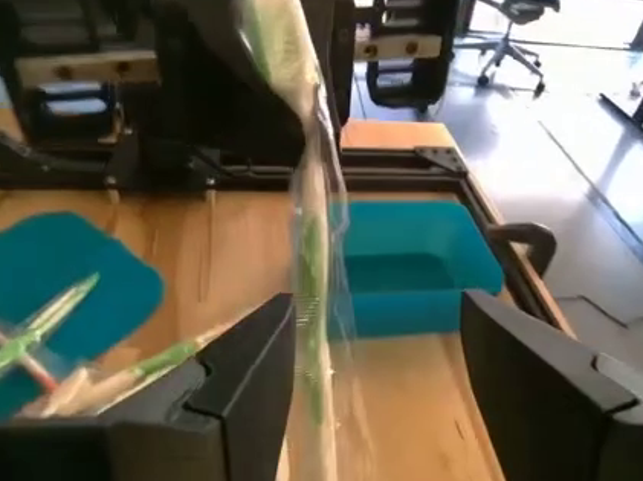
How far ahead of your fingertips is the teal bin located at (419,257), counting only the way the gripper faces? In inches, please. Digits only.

16.0

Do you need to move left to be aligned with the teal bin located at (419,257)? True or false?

False

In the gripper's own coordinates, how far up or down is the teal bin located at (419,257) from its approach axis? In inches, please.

6.7 down

